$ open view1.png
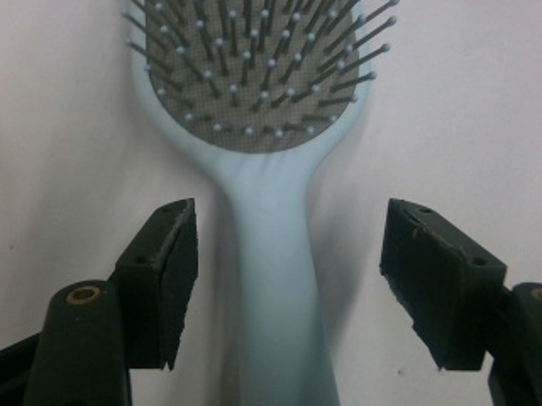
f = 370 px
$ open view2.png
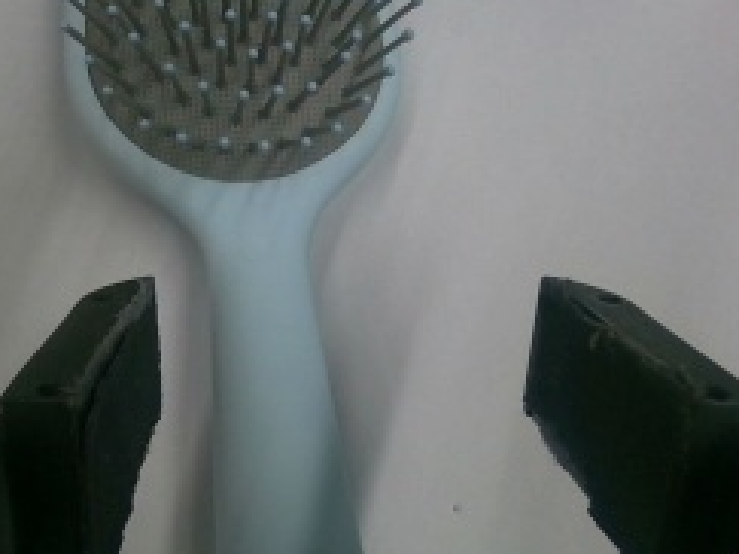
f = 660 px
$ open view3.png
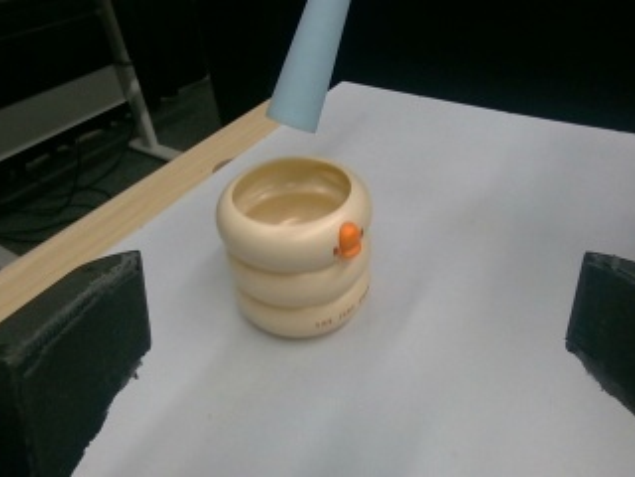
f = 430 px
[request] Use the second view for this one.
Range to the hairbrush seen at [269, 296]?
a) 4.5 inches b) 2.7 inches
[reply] a
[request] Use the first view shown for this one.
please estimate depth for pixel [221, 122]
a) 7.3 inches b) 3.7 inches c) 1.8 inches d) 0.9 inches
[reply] b
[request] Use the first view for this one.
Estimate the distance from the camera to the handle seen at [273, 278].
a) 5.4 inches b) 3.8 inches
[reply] b
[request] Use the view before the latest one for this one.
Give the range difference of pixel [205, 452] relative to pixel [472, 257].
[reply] -0.9 inches.
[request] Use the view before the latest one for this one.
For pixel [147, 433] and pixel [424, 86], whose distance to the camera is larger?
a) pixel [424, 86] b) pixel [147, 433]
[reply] a
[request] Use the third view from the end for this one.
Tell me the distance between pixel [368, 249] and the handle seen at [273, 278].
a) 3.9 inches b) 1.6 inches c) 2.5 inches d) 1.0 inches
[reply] b
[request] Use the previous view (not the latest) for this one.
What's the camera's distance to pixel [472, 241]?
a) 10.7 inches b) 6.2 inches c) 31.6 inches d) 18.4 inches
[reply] b
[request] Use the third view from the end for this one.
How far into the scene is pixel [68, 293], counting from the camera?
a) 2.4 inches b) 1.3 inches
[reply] a
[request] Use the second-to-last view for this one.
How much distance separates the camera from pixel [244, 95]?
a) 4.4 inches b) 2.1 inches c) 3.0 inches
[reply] a
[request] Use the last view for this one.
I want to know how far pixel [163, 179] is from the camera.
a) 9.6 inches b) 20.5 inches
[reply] b
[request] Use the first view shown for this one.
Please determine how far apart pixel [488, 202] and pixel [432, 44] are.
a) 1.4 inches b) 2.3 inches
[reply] b
